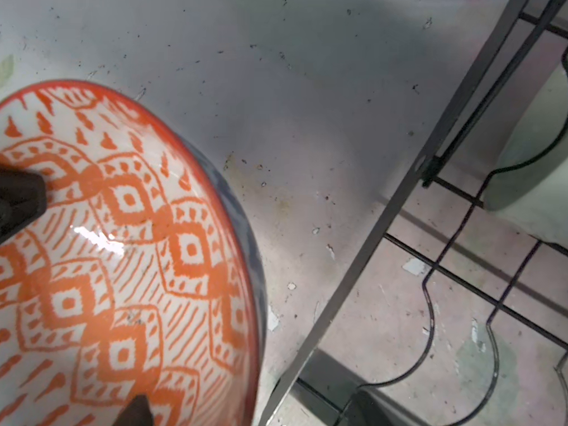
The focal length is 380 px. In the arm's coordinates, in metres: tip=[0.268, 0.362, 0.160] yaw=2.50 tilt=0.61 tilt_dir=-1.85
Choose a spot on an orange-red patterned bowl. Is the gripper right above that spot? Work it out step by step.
Orange-red patterned bowl: at (115, 305)
Going straight down, the gripper lands at: (300, 305)
Gap right in the picture ≈ -0.064 m
Gap up in the picture ≈ 0.014 m
Picture right, in the arm's axes = (cos(yaw), sin(yaw)) = (cos(2.50), sin(2.50)) = (-0.801, 0.598)
Picture up, in the arm's axes = (-sin(yaw), cos(yaw)) = (-0.598, -0.801)
Move = gap right × picture right + gap up × picture up = -0.064 × (-0.801, 0.598) + 0.014 × (-0.598, -0.801) = (0.043, -0.049) m
Goal = tip + move = (0.268, 0.362) + (0.043, -0.049) = (0.311, 0.313) m
Distance to move = √(0.043² + (-0.049)²) = 0.065 m
Lined up (within 0.02 m)? 0.065 ≥ 0.02, so no
